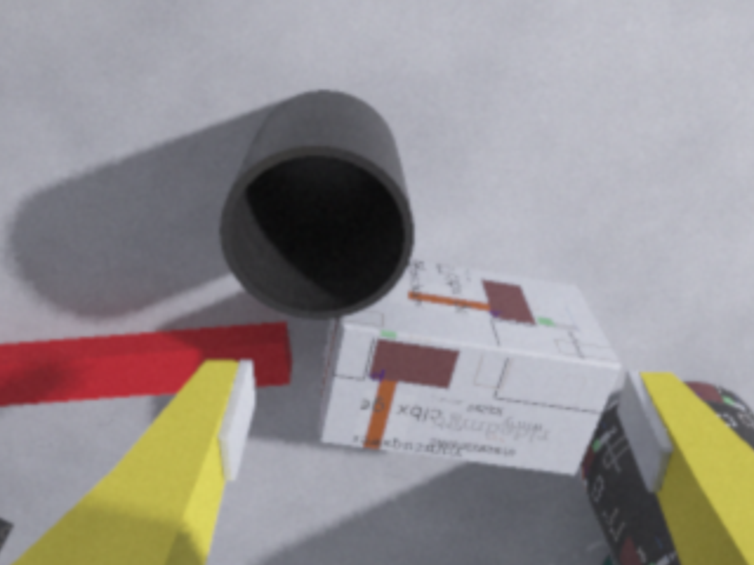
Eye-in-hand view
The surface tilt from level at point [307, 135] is 90°.
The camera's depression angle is 60°.
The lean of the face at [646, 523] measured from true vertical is 0°.
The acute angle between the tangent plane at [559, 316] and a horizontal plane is 90°.
